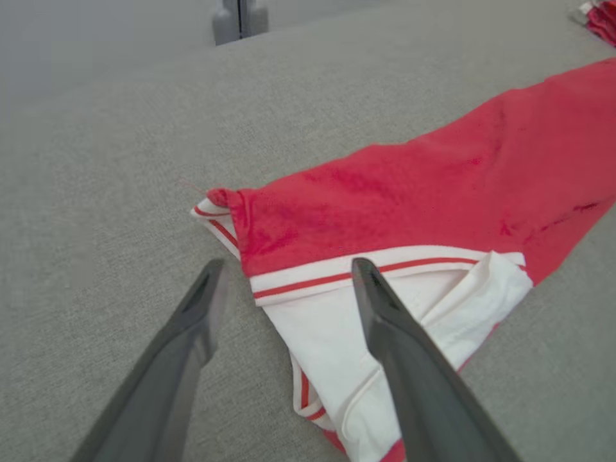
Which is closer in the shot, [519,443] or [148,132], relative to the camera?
[519,443]

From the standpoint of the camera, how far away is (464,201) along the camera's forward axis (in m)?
0.21

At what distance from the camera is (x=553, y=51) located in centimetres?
35.1

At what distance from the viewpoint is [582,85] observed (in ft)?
0.93

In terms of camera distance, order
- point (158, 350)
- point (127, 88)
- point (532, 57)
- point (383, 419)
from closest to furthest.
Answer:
point (158, 350)
point (383, 419)
point (127, 88)
point (532, 57)

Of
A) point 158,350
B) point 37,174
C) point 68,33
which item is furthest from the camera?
point 68,33

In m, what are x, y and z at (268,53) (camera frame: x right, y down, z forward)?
(-0.039, -0.175, 0.316)

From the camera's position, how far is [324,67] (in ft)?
1.00

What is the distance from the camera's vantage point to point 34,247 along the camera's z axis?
19.3cm

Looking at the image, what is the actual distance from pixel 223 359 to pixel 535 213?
0.22m

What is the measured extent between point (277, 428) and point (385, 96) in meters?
0.27

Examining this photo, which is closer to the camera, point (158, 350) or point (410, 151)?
point (158, 350)

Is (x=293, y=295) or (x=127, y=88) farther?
(x=127, y=88)

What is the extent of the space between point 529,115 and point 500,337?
181mm

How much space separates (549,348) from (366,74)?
0.858 ft

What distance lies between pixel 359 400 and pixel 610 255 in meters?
0.23

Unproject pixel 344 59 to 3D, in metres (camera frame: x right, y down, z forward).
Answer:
(0.035, -0.166, 0.313)

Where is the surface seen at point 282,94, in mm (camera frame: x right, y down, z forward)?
(-22, -119, 279)

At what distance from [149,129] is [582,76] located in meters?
0.39

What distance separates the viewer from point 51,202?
211mm

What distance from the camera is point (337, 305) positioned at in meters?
0.17

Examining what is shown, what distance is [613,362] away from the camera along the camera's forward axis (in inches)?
7.85

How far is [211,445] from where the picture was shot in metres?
0.15
